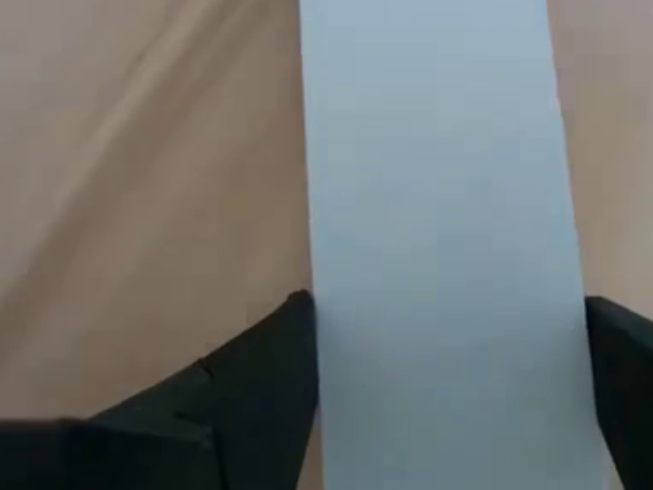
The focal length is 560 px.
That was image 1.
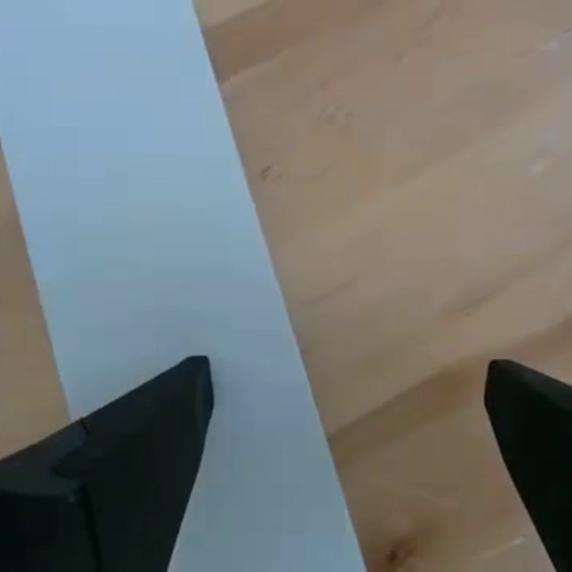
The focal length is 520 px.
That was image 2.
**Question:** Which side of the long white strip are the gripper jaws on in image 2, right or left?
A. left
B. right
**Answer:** B.

